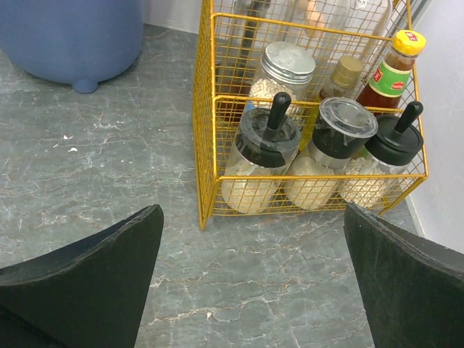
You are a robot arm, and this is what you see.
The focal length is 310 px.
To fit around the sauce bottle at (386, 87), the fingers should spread four centimetres.
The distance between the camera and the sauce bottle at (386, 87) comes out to thirty-six centimetres.
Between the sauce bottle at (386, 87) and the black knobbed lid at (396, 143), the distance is seven centimetres.
